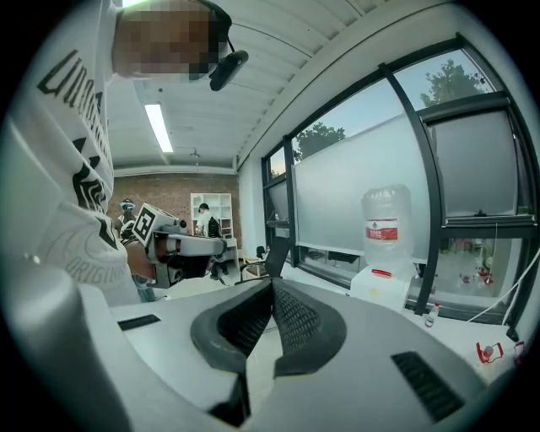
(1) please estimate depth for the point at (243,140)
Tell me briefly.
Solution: Estimated at 2.42 m.
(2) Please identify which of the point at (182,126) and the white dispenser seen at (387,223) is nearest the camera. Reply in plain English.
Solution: The white dispenser seen at (387,223), by the look of it.
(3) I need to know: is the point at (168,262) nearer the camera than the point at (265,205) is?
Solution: yes
